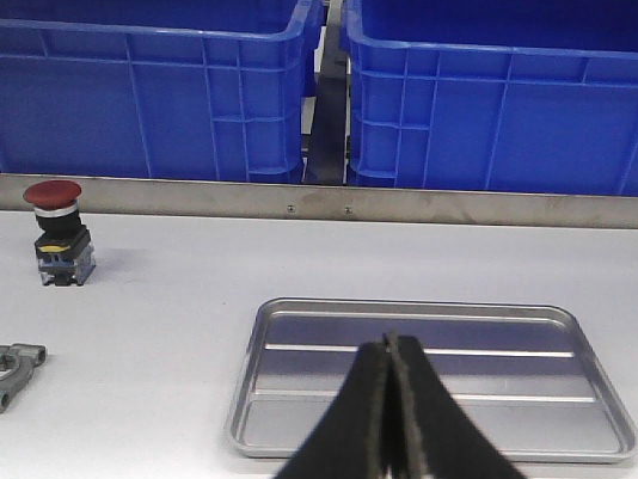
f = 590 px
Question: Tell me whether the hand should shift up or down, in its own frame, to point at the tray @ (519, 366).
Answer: down

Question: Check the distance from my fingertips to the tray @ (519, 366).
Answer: 12.1 in

